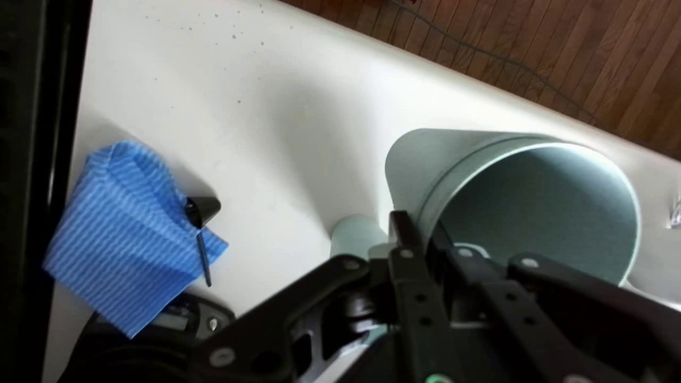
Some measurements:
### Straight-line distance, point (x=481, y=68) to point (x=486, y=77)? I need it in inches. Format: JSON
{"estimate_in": 1.5}

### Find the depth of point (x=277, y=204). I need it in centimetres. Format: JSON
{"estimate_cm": 41.7}

